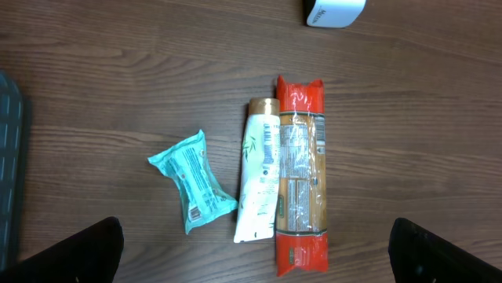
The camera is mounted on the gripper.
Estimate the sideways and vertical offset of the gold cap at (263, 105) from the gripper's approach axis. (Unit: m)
Move 0.018 meters right and 0.045 meters down.
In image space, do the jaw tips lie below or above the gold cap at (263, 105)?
The jaw tips appear below the gold cap at (263, 105) in the image.
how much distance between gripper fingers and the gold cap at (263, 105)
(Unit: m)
0.295 meters from the fingertips.
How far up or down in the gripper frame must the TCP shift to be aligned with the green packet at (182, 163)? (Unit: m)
Shift 0.111 meters down.
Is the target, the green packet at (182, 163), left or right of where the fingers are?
Pretty sure it's left.
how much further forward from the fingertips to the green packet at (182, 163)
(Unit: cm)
About 23.4 centimeters along the axis.
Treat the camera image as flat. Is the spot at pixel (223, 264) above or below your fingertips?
The spot at pixel (223, 264) appears below the fingertips in the camera image.
